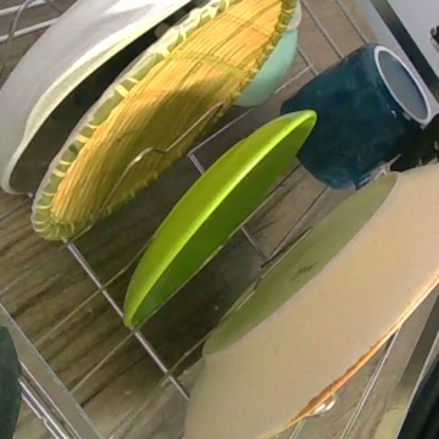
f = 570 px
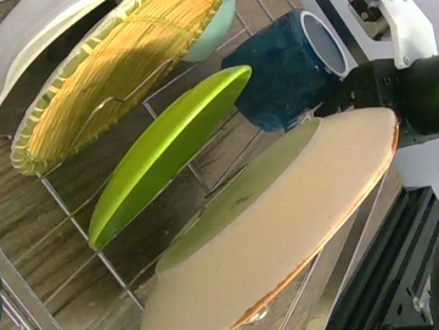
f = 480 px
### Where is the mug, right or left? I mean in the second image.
right

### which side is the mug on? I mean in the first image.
right

